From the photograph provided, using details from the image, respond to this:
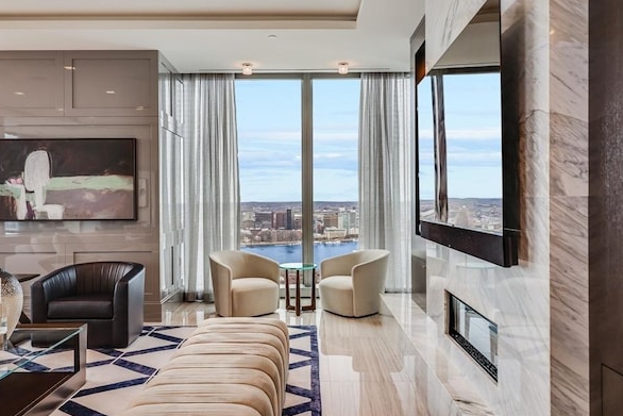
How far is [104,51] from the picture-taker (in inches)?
202

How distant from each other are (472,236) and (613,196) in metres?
0.83

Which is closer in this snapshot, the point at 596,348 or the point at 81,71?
the point at 596,348

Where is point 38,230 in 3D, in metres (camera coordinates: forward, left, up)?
(5.17, 2.85, -0.23)

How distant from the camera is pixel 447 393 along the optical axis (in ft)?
7.90

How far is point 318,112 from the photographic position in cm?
624

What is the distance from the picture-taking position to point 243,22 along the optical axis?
14.9ft

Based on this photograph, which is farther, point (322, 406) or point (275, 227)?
point (275, 227)

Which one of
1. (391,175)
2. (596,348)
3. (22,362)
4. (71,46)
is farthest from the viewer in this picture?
(391,175)

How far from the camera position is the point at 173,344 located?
433cm

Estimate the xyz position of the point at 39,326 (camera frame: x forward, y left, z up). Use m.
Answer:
(3.28, 1.80, -0.78)

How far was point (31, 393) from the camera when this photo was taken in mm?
2697

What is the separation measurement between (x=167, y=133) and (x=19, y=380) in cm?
314

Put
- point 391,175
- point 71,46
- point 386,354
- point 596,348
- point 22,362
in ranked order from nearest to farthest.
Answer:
point 596,348 < point 22,362 < point 386,354 < point 71,46 < point 391,175

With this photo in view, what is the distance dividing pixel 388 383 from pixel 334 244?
9.81 feet

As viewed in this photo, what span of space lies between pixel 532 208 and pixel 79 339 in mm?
2815

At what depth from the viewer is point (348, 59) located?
218 inches

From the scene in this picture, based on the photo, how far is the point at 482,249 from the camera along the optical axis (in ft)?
7.22

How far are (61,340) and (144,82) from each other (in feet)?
9.89

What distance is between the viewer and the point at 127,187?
16.8 feet

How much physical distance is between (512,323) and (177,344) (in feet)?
10.3

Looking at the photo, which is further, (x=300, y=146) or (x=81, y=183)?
(x=300, y=146)

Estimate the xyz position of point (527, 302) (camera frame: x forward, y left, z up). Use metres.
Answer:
(1.89, -0.81, -0.35)
